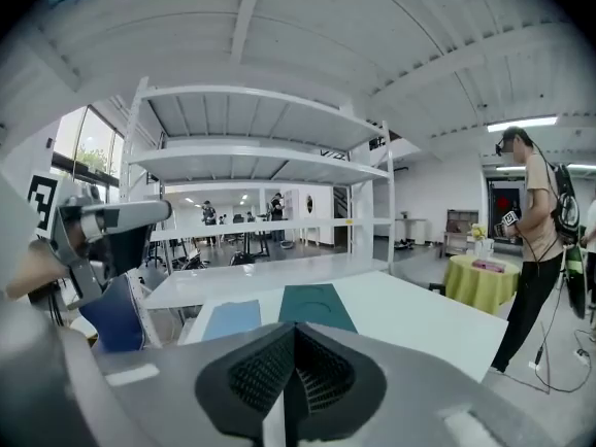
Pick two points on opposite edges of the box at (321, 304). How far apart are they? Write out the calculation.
Physical size ≈ 15.7 cm
Opposite edges: (282, 299), (345, 308)
Size in the image = √((345 − 282)² + (308 − 299)²) = 64 px
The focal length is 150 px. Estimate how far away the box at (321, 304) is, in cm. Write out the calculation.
Distance = focal length × physical size / size in the image = 150 × 15.7 / 64 = 36.8 cm
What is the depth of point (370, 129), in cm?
109.3
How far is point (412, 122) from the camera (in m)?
1.97
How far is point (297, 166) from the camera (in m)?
1.03
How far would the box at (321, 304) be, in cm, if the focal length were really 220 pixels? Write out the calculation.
Distance = focal length × physical size / size in the image = 220 × 15.7 / 64 = 54.0 cm
